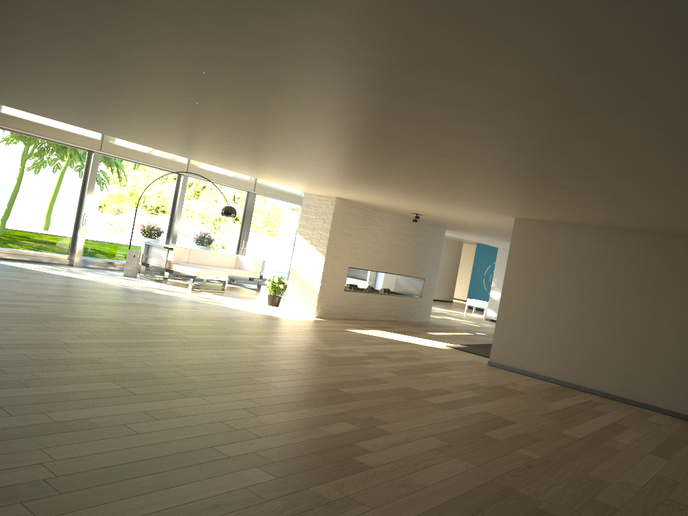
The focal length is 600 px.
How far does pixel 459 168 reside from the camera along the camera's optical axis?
4884 millimetres

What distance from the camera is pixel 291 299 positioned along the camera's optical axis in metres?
9.80

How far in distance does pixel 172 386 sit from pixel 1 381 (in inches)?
40.3

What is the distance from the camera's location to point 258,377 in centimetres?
477

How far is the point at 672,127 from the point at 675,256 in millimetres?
4428

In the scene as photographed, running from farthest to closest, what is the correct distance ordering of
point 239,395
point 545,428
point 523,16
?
point 545,428, point 239,395, point 523,16

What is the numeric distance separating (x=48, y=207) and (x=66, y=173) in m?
0.68

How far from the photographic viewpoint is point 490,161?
171 inches

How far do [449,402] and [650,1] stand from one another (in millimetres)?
4020

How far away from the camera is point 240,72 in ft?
10.4

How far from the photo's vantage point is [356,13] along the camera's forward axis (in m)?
2.11

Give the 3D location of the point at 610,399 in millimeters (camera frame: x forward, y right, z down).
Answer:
(6804, 3042, 1703)

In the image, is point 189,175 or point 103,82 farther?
point 189,175

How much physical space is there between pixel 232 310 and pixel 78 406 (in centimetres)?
521

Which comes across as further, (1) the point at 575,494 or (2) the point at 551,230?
(2) the point at 551,230

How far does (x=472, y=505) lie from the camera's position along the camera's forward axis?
2.93 meters

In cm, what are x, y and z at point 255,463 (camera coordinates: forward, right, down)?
(296, -44, 106)

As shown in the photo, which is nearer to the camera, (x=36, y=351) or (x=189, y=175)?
(x=36, y=351)

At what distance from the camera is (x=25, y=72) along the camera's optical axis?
4163mm

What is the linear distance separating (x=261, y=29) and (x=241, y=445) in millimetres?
2090

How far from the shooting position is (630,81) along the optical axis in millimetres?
2285

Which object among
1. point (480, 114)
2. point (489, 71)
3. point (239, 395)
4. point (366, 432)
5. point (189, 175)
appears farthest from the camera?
point (189, 175)

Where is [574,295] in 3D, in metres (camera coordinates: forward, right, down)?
(7.19, 2.79, 0.54)
